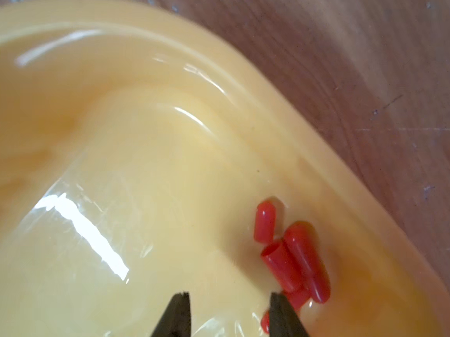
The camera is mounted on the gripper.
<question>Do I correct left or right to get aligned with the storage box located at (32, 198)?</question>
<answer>left</answer>
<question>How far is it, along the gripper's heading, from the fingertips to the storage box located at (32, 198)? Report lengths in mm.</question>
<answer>33 millimeters more.</answer>
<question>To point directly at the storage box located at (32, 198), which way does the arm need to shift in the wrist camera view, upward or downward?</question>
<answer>Shift up, then it points at the storage box located at (32, 198).</answer>
